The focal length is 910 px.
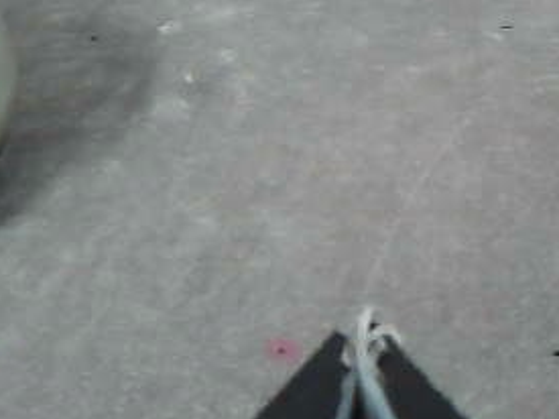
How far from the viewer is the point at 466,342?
290 millimetres

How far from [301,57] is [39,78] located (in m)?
0.132

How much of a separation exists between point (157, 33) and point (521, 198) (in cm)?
24.2

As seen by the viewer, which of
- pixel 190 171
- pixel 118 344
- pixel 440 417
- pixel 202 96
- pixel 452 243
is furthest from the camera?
pixel 202 96

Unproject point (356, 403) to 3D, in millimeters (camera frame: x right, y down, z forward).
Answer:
(9, 23, 111)

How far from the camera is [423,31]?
18.92 inches

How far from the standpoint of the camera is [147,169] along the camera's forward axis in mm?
392

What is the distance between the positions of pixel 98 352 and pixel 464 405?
0.119 m

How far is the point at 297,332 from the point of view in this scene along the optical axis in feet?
0.992

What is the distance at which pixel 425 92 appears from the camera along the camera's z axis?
42.6cm

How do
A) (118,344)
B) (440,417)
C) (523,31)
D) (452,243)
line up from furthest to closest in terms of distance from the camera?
(523,31), (452,243), (118,344), (440,417)

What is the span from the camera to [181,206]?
0.368m

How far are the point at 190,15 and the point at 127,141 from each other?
0.137m

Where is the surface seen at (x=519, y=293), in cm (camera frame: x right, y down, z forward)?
(8.1, 2.9, 30.6)

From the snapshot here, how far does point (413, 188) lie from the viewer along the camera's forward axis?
0.364 metres

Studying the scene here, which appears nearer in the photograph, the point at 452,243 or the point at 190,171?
the point at 452,243

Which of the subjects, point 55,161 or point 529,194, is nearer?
point 529,194

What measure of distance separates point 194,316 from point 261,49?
204mm

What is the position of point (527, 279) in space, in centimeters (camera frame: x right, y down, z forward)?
(8.6, 2.4, 31.2)

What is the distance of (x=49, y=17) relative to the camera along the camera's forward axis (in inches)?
20.97

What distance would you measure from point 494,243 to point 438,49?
162mm

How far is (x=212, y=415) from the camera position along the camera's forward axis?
0.278m

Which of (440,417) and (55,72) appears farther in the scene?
(55,72)
